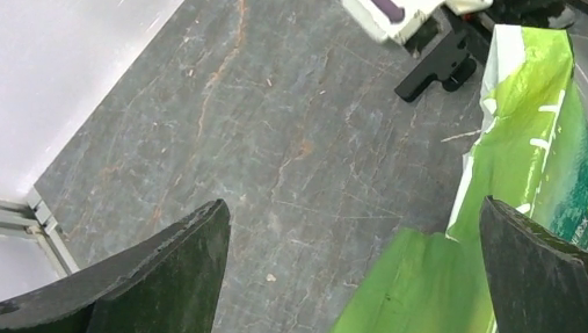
What distance is the spot at (477, 216) from the camera at?
(A) 212 millimetres (B) 74 millimetres (C) 125 millimetres
A
Which is at less depth: the spot at (173, 50) or the spot at (579, 19)?
(A) the spot at (173, 50) (B) the spot at (579, 19)
B
which one is more distant the spot at (261, 255) or the spot at (55, 92)
(A) the spot at (261, 255) (B) the spot at (55, 92)
B
Depth order question: does the spot at (479, 42) come after the spot at (314, 186) going away from the camera?
(A) No (B) Yes
A
Report the point-to-point distance between the spot at (55, 92) and the spot at (314, 186).
(A) 344 millimetres (B) 161 millimetres
A
